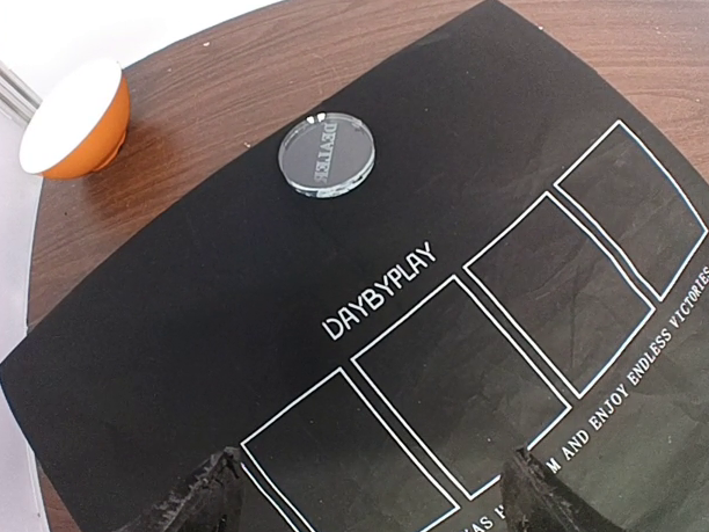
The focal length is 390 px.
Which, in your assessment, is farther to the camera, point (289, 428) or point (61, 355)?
point (61, 355)

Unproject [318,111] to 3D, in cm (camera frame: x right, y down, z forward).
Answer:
(-2.6, -10.7, 25.5)

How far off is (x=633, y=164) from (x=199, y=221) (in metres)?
0.283

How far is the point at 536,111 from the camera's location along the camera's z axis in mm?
222

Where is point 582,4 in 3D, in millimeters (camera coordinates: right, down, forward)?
(217, -256, 274)

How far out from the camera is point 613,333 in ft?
0.578

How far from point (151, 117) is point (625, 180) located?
14.50 inches

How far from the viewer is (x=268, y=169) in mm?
243

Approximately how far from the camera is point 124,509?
0.181 meters

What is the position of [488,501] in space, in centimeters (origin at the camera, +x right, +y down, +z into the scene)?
(6.5, 11.6, 16.0)

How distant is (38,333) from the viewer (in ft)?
0.763

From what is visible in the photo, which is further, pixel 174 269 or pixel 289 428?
pixel 174 269

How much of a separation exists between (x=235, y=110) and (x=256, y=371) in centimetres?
19.7

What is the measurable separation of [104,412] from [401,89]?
29.0cm

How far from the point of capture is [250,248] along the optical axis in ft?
0.739

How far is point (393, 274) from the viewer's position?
0.207 metres

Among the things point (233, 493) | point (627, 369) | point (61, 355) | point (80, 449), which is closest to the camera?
point (233, 493)

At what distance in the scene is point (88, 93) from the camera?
247mm

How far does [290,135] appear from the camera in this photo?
241mm

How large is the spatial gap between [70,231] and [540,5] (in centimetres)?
46.3

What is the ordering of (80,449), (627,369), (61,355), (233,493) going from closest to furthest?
(233,493) < (627,369) < (80,449) < (61,355)

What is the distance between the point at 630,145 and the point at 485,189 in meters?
0.111

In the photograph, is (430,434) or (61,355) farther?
(61,355)
